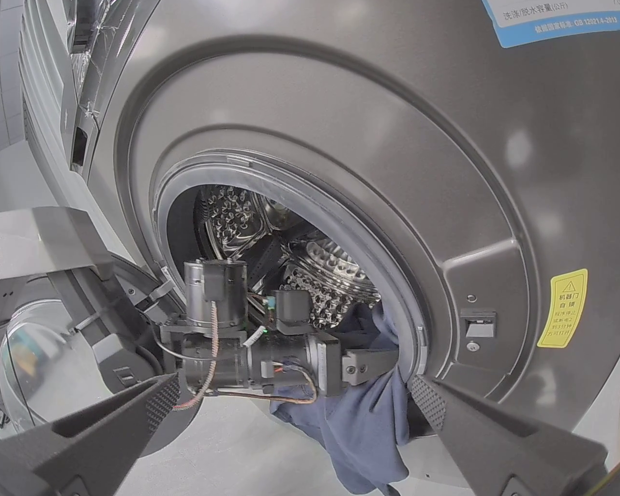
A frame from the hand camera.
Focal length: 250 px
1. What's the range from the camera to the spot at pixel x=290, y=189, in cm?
14.4 cm or so.
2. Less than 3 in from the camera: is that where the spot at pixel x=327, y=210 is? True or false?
false
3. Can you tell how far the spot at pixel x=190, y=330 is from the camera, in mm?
It's 197 mm away.
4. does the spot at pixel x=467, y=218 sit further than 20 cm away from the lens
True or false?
false
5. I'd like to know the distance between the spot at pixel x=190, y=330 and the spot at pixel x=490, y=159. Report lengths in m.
The distance is about 0.233 m.
